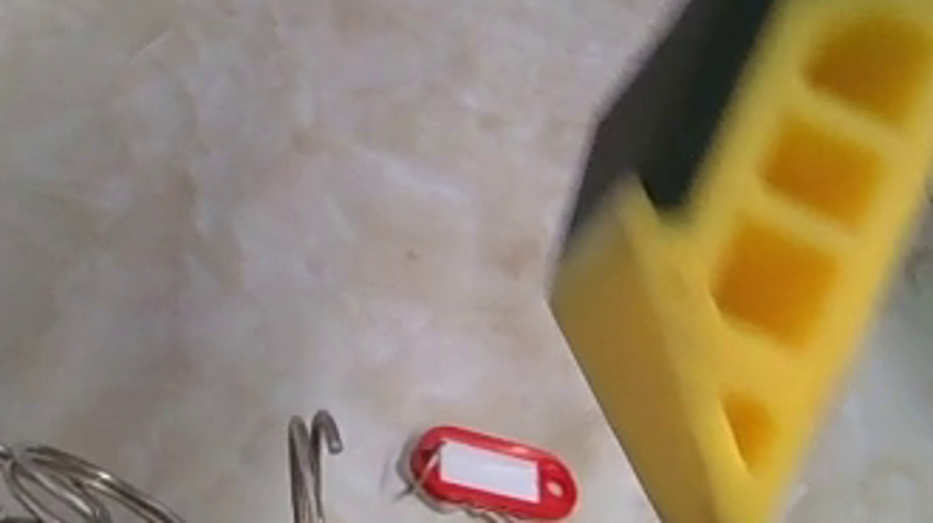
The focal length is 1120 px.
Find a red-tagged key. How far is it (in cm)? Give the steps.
Position in the image: (462, 467)
Edge pixels: (410, 455), (574, 496)
Size in the image = √((574 - 410)² + (496 - 455)²) = 169 px
Actual size ≈ 4.9 cm
Distance from the camera = focal length · actual size / size in the image = 1120 · 4.9 / 169 = 32.5 cm
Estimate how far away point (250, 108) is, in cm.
39.6
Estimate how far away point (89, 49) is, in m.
0.397
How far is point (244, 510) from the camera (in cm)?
29.0
